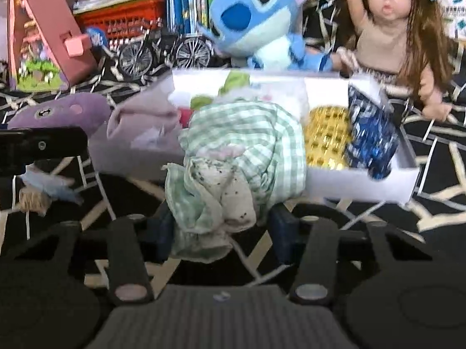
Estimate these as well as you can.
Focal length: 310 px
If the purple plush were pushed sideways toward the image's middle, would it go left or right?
Right.
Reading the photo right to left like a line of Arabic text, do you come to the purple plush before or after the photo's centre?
After.
